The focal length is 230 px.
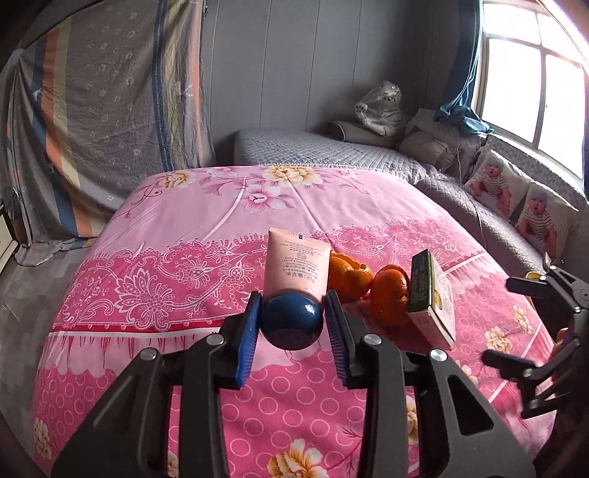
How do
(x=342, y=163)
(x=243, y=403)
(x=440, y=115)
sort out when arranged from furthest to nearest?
(x=440, y=115) > (x=342, y=163) > (x=243, y=403)

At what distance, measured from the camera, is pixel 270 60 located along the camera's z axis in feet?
4.40

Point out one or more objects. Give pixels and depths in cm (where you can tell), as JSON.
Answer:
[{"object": "wrapped plush toy", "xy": [379, 106], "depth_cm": 155.1}, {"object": "grey quilted bed", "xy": [331, 150]}, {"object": "striped hanging sheet", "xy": [110, 110]}, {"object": "pink hand-cream tube", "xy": [296, 263], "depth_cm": 12.4}, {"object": "window", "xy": [534, 74]}]

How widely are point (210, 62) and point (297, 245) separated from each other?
1.82 metres

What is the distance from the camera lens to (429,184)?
107.5 centimetres

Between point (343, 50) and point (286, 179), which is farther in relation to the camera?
point (343, 50)

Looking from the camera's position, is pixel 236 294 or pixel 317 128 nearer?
pixel 236 294

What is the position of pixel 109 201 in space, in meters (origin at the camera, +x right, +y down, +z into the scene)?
(-1.162, -0.238, 1.056)

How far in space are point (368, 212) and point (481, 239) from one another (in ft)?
2.60

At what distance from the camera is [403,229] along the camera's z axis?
358mm

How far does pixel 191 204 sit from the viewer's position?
1.174ft

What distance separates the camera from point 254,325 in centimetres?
9.8

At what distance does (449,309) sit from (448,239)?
0.663 ft

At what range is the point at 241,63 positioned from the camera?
1.30 metres

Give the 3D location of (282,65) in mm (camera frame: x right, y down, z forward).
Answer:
(-96, -1366, 1396)

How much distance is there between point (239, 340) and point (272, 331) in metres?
0.03

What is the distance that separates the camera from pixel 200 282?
0.23 meters

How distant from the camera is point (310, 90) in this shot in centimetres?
158.9
